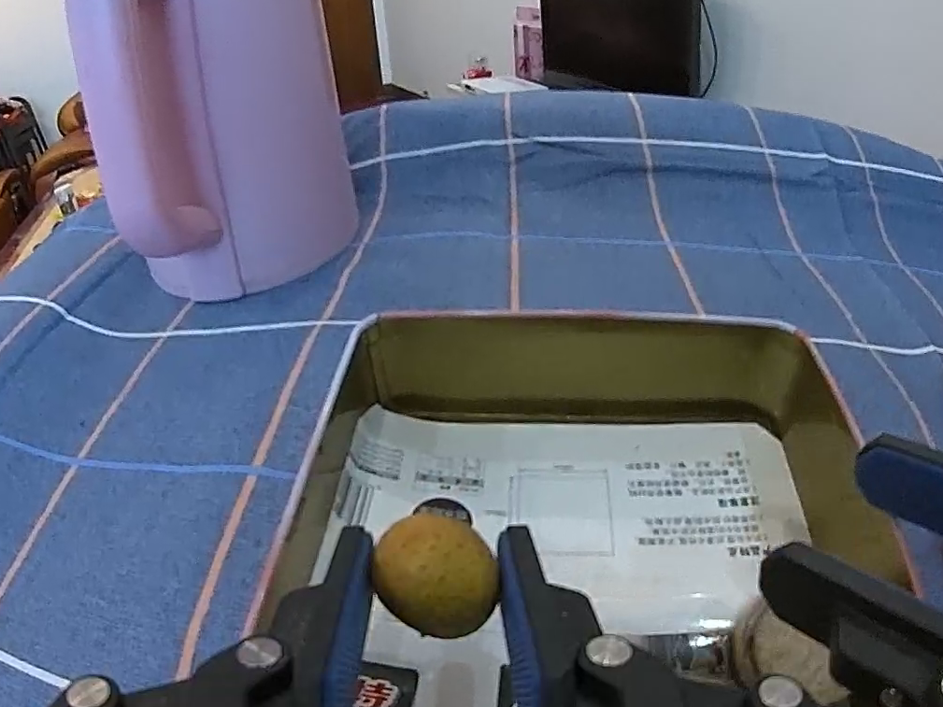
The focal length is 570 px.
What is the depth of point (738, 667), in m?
0.12
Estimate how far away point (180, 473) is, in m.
0.20
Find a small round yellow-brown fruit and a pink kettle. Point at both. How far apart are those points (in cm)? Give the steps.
Small round yellow-brown fruit: at (436, 580), depth ~ 10.1 cm
Pink kettle: at (192, 11), depth ~ 19.5 cm
Offset across the image ~ 23.3 cm
Depth offset = 19.5 - 10.1 = 9.4 cm
Total distance = sqrt(offset across the image**2 + depth offset**2) = sqrt(23.3**2 + 9.4**2) = 25.1 cm
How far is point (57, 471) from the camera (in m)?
0.20
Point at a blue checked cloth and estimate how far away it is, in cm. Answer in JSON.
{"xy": [63, 496], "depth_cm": 18.9}
